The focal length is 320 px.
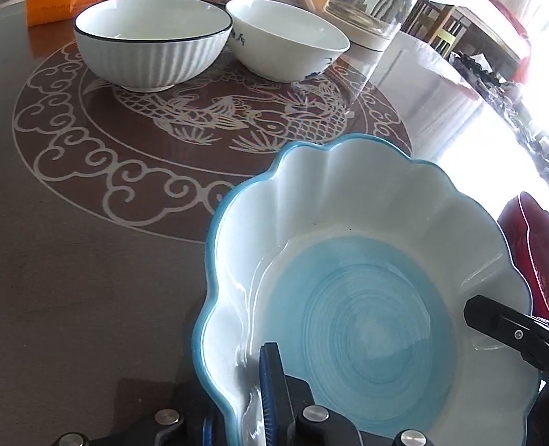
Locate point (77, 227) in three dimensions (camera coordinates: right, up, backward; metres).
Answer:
(-0.101, 0.001, -0.141)

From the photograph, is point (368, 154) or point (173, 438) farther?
point (368, 154)

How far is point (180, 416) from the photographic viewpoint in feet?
0.224

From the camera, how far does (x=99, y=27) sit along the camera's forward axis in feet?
0.585

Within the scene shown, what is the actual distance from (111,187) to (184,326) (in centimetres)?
8.9

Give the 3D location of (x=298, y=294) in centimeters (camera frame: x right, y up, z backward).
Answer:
(1.1, -3.2, -14.0)

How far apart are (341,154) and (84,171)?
141mm

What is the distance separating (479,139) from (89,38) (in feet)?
1.653

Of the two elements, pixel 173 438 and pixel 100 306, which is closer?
pixel 173 438

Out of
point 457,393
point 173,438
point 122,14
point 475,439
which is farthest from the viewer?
point 122,14

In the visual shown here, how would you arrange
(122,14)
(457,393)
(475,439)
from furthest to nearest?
(122,14) > (457,393) > (475,439)

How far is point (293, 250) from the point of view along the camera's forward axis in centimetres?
14.9

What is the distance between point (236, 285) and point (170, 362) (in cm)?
5.2

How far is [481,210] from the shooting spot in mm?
153

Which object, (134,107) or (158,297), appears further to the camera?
(134,107)

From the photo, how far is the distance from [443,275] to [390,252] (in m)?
0.038

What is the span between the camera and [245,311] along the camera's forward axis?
119 millimetres

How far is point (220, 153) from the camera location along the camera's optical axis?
0.198 meters

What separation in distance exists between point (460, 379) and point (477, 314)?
0.038 meters

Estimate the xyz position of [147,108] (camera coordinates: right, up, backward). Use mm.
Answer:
(-88, 86, -204)

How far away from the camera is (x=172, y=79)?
7.44 inches

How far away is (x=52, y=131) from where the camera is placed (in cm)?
16.9

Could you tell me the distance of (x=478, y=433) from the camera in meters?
0.109
